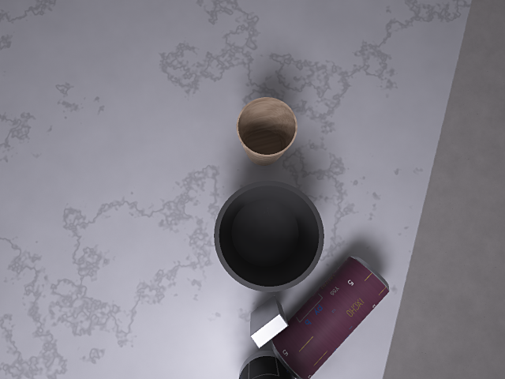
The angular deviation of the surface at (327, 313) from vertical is 65°.
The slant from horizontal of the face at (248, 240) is 0°.
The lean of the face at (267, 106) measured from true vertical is 5°.
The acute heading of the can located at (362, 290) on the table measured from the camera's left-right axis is 45°.
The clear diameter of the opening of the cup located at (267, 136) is 56 mm.
